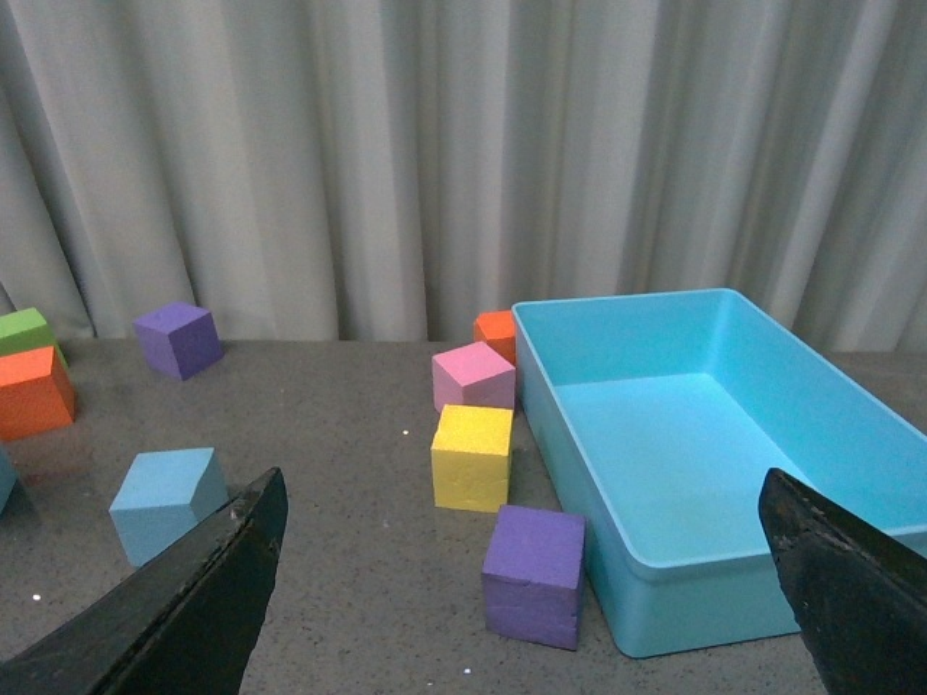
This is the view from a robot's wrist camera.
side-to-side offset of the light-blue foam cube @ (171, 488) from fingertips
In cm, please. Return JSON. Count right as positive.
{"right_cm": -21.6}
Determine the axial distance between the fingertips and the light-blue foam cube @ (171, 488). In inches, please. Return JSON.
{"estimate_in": 9.0}
